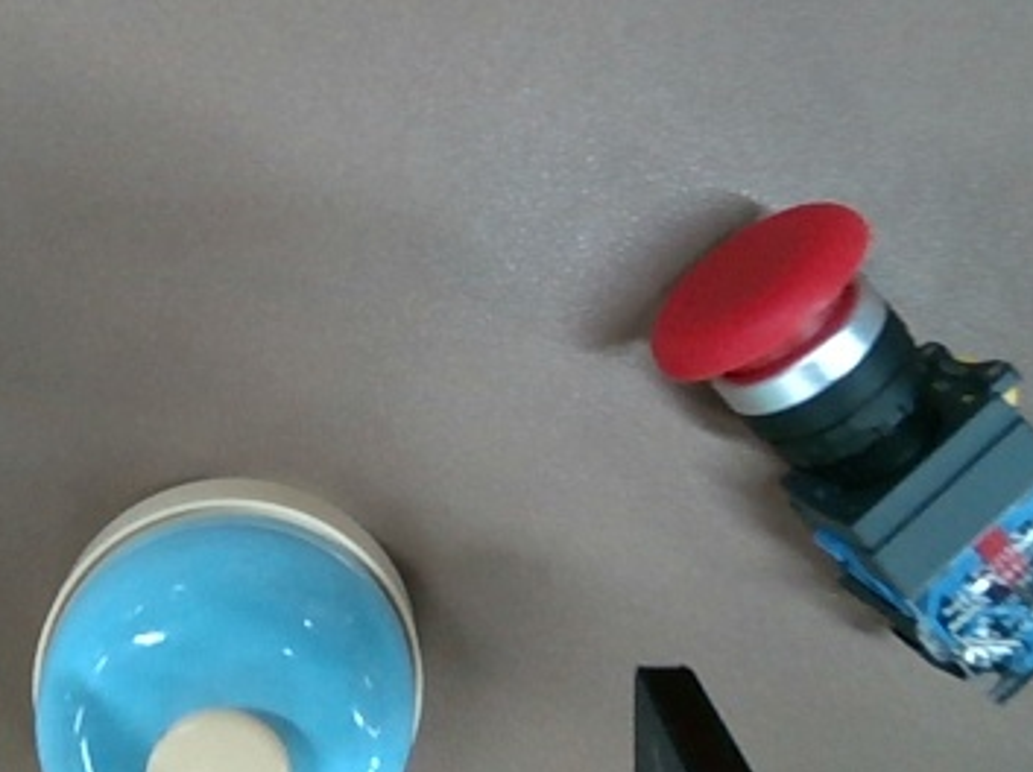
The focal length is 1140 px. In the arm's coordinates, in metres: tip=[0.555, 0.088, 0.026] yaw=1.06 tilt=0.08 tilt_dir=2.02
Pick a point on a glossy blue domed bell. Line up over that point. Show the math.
Glossy blue domed bell: at (229, 729)
Where the gripper would land: (300, 691)
Error right in the image ≈ -0.009 m
Error up in the image ≈ -0.002 m
Image right, in the arm's axes = (cos(yaw), sin(yaw)) = (cos(1.06), sin(1.06)) = (0.489, 0.872)
Image up, in the arm's axes = (-sin(yaw), cos(yaw)) = (-0.872, 0.489)
Move = error right · image right + error up · image up = -0.009 · (0.489, 0.872) + (-0.002) · (-0.872, 0.489) = (-0.003, -0.009) m
Target = tip + move = (0.555, 0.088) + (-0.003, -0.009) = (0.552, 0.079) m
Distance to move = √((-0.003)² + (-0.009)²) = 0.009 m
Lined up already (within 0.02 m)? 0.009 < 0.02, so yes
